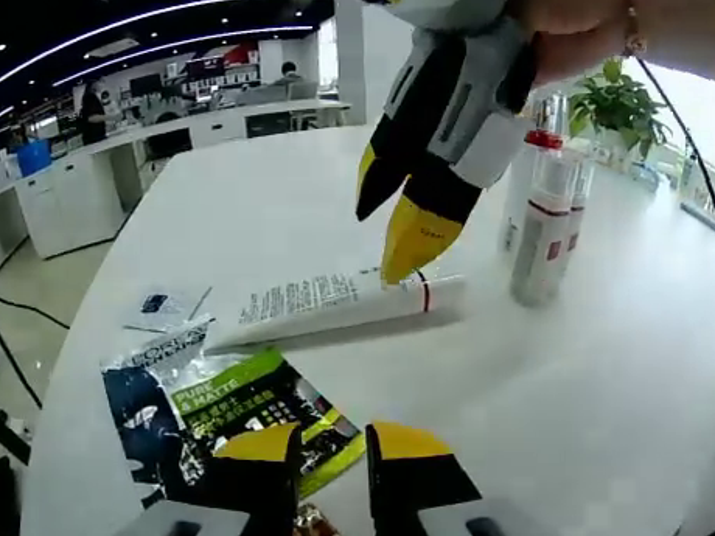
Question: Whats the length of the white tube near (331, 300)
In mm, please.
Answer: Approximately 179 millimetres.

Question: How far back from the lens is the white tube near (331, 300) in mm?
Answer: Roughly 214 millimetres.

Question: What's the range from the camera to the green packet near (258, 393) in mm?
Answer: 179 millimetres.

